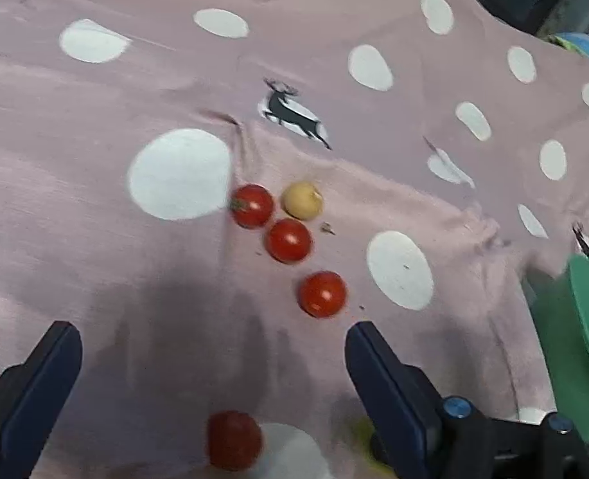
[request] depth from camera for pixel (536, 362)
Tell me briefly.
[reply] Looks like 266 millimeters.
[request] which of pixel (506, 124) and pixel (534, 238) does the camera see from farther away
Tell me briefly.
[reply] The more distant is pixel (506, 124).
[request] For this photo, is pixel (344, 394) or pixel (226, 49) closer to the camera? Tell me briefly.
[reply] Pixel (344, 394), it seems.
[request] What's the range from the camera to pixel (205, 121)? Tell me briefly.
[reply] Roughly 251 millimeters from the viewpoint.
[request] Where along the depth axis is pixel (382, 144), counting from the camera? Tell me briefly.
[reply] It's roughly 402 millimeters from the lens.
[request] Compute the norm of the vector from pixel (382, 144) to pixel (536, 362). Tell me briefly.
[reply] Roughly 262 millimeters.
